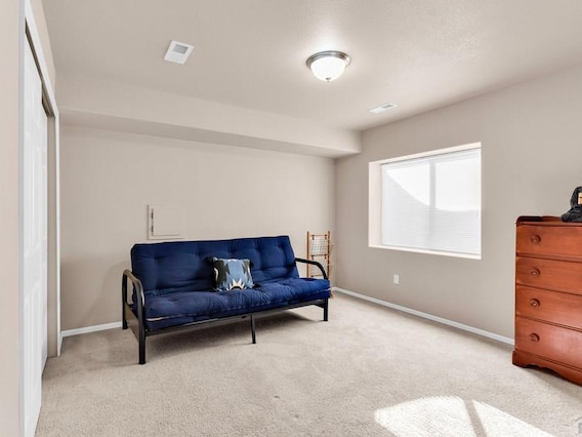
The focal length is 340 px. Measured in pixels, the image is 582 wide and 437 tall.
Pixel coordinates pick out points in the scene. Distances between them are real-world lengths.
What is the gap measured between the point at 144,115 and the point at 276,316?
262 cm

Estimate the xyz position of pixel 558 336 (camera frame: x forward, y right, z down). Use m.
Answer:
(2.58, 2.00, 0.88)

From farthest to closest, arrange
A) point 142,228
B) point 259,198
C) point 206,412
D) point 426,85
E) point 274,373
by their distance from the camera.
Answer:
point 259,198 → point 142,228 → point 426,85 → point 274,373 → point 206,412

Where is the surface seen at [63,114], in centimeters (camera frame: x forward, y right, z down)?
(310, -208, -95)

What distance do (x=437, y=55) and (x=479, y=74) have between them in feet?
1.95

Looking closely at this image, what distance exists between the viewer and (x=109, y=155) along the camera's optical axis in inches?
144

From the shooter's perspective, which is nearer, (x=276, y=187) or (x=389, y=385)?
(x=389, y=385)

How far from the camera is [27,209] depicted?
1689 millimetres

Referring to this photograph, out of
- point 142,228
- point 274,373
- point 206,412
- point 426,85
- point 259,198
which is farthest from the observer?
point 259,198

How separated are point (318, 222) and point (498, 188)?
2518 millimetres

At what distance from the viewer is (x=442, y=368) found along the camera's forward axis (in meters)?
2.71

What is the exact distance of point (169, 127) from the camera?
141 inches

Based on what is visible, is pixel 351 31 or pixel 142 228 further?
pixel 142 228

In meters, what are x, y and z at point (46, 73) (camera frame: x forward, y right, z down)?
(2.26, -1.63, -0.96)

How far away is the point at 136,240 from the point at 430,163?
11.9 ft

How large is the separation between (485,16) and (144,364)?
3480 millimetres

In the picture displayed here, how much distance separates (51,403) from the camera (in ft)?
7.15

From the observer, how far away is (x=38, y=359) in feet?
6.86

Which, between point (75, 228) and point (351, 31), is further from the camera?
point (75, 228)

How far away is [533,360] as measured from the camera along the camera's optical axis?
270 centimetres

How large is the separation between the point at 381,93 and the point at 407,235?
198cm

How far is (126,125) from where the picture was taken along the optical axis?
11.4 ft

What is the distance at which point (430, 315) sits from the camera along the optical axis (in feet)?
13.2
